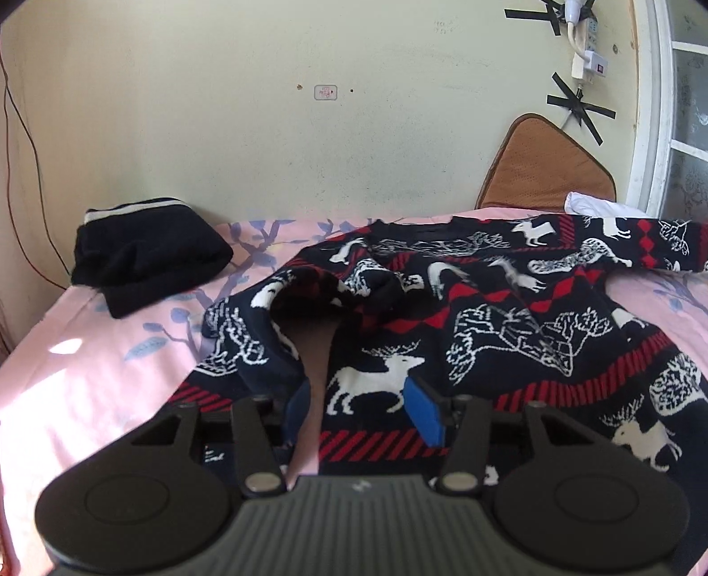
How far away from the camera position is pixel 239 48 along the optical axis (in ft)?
1.098

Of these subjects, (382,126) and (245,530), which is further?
(382,126)

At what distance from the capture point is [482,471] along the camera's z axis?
2.31 inches

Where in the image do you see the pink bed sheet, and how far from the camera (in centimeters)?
[85,355], 22.4 centimeters

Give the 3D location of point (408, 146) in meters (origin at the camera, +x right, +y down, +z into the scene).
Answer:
(0.078, -0.207, 0.449)

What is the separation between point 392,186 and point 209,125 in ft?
0.915

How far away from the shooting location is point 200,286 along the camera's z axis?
1.020 ft

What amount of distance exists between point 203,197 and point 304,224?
15.3 centimetres

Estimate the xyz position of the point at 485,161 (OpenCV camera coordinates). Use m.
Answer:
(0.210, -0.206, 0.479)

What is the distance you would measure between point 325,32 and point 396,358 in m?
0.416

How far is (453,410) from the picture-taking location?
100mm

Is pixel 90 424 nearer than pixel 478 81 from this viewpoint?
Yes

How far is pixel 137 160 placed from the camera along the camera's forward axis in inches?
14.75

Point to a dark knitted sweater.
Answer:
(487, 310)

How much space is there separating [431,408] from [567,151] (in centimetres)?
60.0

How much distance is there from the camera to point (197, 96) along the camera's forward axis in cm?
35.6

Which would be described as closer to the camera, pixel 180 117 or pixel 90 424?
pixel 90 424

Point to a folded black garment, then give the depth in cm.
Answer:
[147, 261], 28.4 cm

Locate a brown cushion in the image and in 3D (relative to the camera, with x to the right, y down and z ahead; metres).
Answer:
(549, 167), at (0.346, -0.219, 0.489)

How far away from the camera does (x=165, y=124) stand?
362 mm

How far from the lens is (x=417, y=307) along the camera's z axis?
11.05 inches
